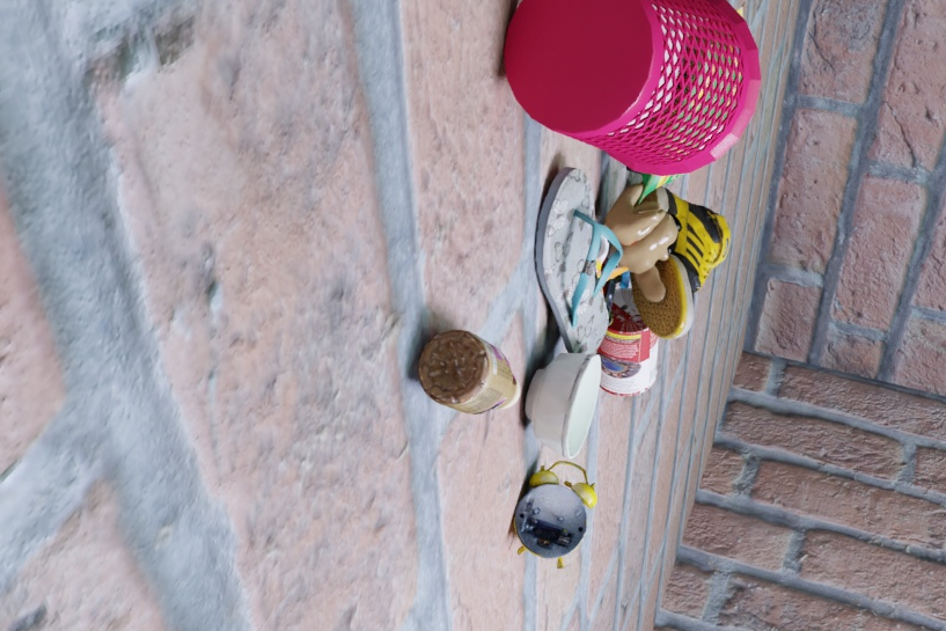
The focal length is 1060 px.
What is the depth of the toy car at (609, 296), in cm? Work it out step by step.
Endpoints: (618, 265), (607, 327)
True span ≈ 7.8 cm
Apparent span = √((618 − 607)² + (327 − 265)²) = 63 px
Distance from the camera = focal length × true span ÷ apparent span = 1060 × 7.8 ÷ 63 = 131.2 cm
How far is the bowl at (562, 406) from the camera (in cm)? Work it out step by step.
Endpoints: (591, 354), (565, 459)
True span ≈ 11.7 cm
Apparent span = √((591 − 565)² + (459 − 354)²) = 108 px
Distance from the camera = focal length × true span ÷ apparent span = 1060 × 11.7 ÷ 108 = 114.8 cm
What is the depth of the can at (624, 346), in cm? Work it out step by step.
Endpoints: (628, 288), (623, 396)
True span ≈ 14.2 cm
Apparent span = √((628 − 623)² + (396 − 288)²) = 108 px
Distance from the camera = focal length × true span ÷ apparent span = 1060 × 14.2 ÷ 108 = 139.4 cm
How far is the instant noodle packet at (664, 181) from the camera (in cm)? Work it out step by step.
Endpoints: (745, 11), (634, 203)
True span ≈ 26.4 cm
Apparent span = √((745 − 634)² + (203 − 11)²) = 222 px
Distance from the camera = focal length × true span ÷ apparent span = 1060 × 26.4 ÷ 222 = 126.1 cm
